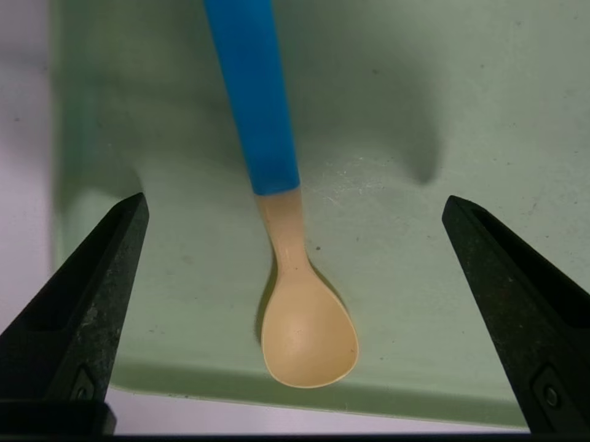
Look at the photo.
Measured from the camera, the spoon at [289, 269] is 148 millimetres away.
The distance from the camera to the surface at [196, 148] is 121 millimetres.
The surface at [216, 299] has a depth from the camera of 161 millimetres.
In the depth comparison of the surface at [20, 238] and the surface at [270, 27], the closer one is the surface at [270, 27].
distance from the surface at [570, 85] to the spoon at [289, 269] is roughly 106 millimetres
Measured from the camera, the surface at [490, 88] is 122 millimetres away.
